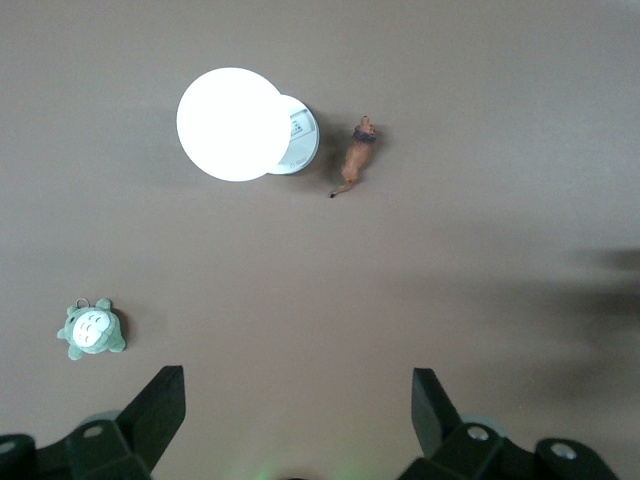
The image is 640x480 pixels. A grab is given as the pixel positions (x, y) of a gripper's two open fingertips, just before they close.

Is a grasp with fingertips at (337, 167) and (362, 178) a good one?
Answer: Yes

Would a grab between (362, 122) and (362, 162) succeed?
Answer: No

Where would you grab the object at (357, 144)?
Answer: [[341, 146], [374, 159]]

